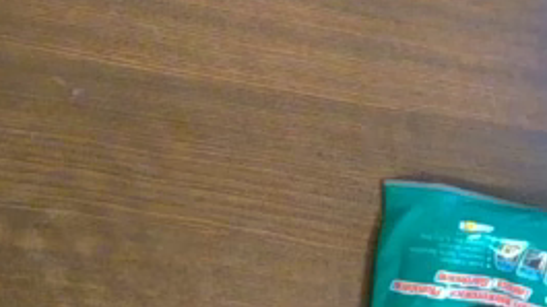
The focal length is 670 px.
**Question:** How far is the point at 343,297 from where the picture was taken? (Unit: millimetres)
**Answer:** 442 millimetres.

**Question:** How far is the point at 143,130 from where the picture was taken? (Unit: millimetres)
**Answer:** 454 millimetres.

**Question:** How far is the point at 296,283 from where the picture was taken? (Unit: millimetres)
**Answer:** 440 millimetres.

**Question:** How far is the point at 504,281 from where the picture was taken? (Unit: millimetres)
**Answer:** 436 millimetres.

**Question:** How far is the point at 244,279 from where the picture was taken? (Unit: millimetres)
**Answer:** 436 millimetres.

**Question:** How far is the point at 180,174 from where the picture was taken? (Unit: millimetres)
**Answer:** 449 millimetres.

